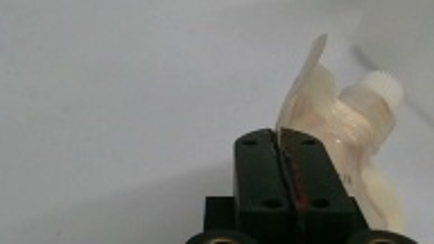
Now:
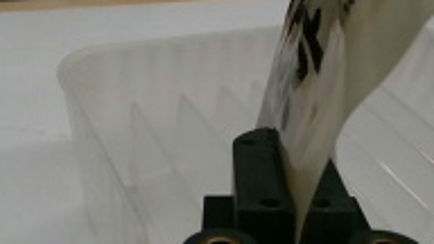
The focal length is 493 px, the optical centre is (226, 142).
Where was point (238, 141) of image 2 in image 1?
on the gripper
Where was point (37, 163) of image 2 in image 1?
[278, 18]
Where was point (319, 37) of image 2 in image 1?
moved
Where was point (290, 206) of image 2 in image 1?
on the gripper
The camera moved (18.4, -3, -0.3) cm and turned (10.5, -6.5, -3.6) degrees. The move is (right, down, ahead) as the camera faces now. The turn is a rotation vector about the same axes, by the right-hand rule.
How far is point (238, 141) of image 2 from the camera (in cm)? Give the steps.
In image 1: it moves with the camera, so can't triangulate
Depth ≈ 10.8 cm
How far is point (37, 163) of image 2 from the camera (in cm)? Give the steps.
In image 1: (278, 18)
Lens distortion: small
Corrected for the turn = (278, 18) rotated by (-10.5, 6.5, 3.6) degrees = (338, 115)
Parallax in x = 338 - 37 = 301 px
Pixels from centre = 338 - 226 = 112 px
Depth = (focal length × move right - pixels from centre × move ahead) / parallax = (493 × 18.4 - 112 × (-0.3)) / 301 = (9071.2 - (-33.6)) / 301 = 9104.8 / 301 = 30.2 cm
